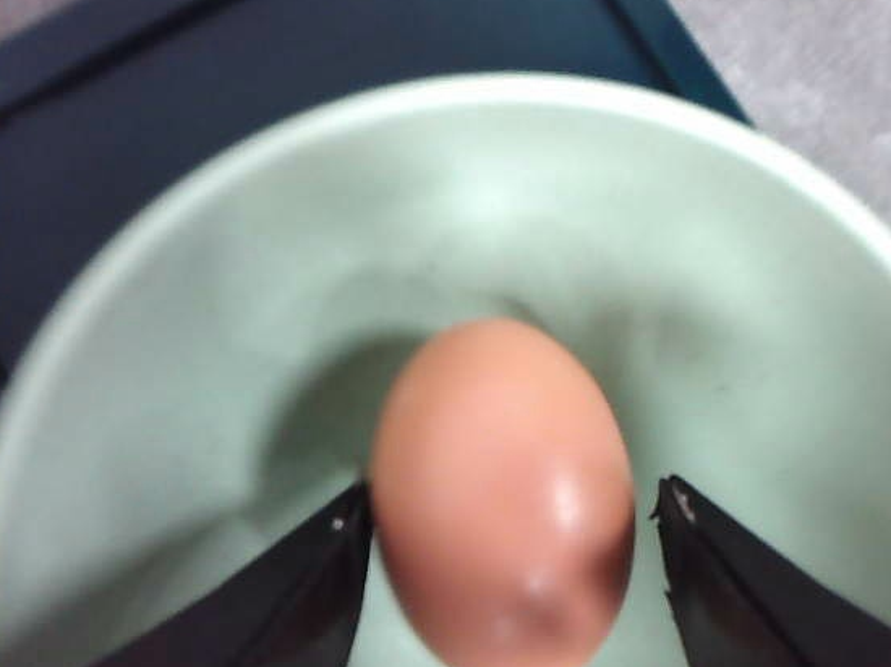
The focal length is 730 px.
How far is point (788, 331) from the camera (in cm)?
12.3
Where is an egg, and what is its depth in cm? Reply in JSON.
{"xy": [501, 483], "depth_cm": 10.2}
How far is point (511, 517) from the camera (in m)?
0.101
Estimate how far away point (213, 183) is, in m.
0.094
